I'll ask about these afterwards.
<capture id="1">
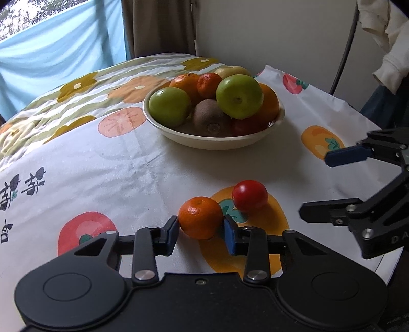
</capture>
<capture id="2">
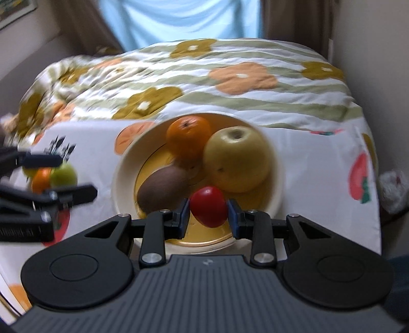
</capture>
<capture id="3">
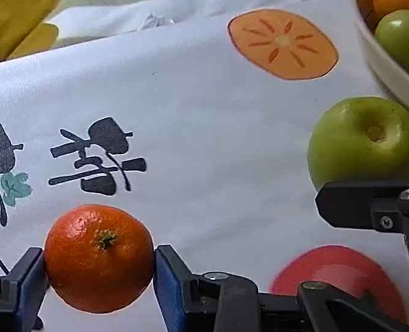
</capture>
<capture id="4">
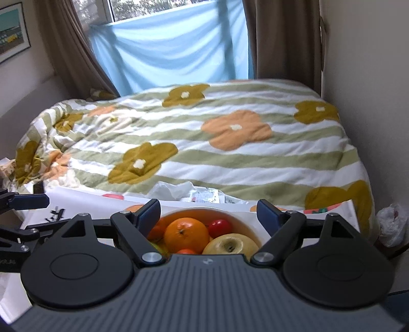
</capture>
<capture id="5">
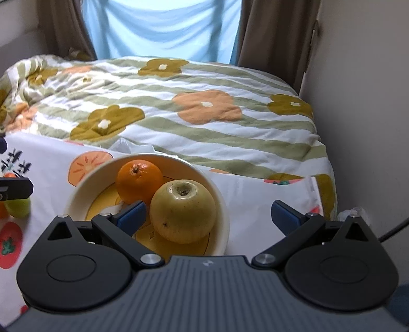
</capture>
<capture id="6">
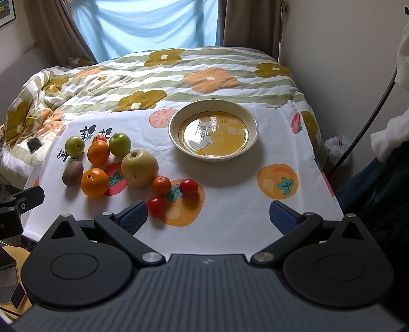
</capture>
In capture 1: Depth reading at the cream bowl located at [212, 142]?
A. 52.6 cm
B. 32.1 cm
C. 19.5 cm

C.

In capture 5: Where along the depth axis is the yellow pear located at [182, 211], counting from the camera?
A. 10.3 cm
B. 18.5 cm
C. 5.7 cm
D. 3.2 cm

B.

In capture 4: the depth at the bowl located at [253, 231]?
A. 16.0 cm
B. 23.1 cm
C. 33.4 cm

B.

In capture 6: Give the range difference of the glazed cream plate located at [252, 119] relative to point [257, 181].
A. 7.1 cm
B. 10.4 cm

A.

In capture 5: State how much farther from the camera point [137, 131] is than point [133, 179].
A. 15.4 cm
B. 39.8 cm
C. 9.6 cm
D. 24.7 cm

B.

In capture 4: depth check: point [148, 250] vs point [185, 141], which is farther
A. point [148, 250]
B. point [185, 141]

B.

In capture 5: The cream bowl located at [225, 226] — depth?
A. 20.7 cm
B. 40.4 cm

A.

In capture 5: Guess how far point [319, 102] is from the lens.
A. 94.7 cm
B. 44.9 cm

A.

